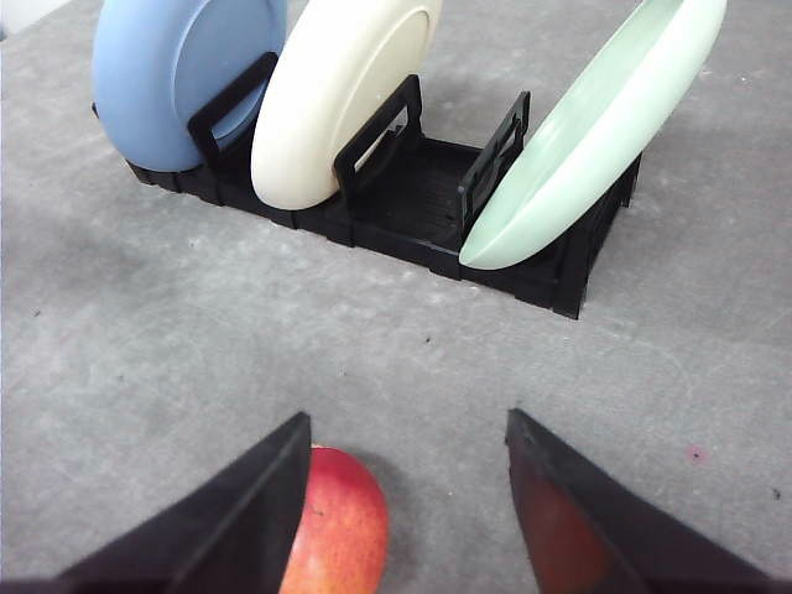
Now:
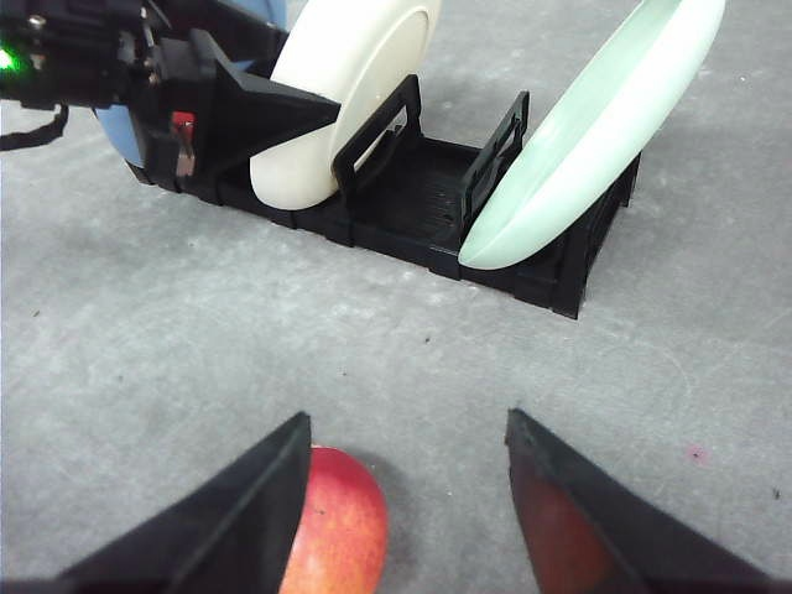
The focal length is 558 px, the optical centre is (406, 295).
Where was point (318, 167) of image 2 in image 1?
moved
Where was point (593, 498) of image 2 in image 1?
on the gripper
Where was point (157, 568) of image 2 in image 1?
on the gripper
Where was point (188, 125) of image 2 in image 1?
moved
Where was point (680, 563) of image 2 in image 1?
on the gripper
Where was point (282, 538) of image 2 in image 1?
on the gripper
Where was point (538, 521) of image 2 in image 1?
on the gripper
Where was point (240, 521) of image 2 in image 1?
on the gripper
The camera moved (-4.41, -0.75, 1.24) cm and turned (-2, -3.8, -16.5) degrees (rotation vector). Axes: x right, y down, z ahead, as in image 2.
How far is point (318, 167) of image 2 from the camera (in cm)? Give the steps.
Match in image 1: it moved, so can't triangulate
Depth ≈ 36.5 cm
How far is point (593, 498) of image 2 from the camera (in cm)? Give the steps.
Match in image 1: it moves with the camera, so can't triangulate
Depth ≈ 8.6 cm
